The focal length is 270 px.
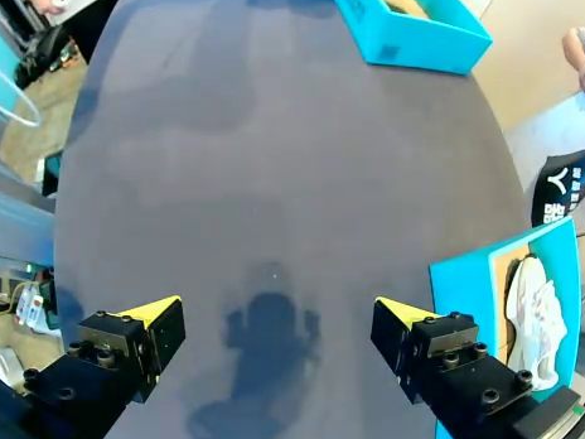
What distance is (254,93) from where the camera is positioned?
42.8cm

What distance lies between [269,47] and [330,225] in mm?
378

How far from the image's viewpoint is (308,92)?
0.44 metres

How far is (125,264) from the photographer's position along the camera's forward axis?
34.8 cm

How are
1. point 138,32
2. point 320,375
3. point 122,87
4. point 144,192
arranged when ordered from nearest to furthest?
point 320,375, point 144,192, point 122,87, point 138,32

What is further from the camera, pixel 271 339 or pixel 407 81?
pixel 407 81

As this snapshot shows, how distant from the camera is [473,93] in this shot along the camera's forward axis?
488 millimetres

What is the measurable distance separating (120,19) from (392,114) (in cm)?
76.3

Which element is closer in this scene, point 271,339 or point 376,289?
point 271,339

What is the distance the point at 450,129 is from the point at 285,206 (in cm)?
37.8

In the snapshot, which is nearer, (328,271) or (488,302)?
(488,302)

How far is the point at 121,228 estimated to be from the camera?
359 mm

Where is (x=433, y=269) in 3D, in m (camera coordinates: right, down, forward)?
(0.224, 0.081, 0.376)

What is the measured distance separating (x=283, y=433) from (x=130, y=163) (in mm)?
505

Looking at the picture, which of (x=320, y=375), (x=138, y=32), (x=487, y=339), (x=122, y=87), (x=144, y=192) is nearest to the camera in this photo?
(x=487, y=339)

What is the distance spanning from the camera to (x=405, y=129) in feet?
1.44

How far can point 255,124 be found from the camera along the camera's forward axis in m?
0.41

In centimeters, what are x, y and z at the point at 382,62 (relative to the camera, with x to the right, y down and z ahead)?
(19.3, -32.3, 46.0)

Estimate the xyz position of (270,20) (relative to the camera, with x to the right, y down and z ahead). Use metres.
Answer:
(-0.044, -0.449, 0.478)

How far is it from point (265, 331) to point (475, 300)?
28.9 centimetres

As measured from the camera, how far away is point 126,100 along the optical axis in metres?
0.41

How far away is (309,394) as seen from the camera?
1.087 ft

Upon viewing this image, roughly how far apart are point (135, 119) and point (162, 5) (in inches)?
16.28
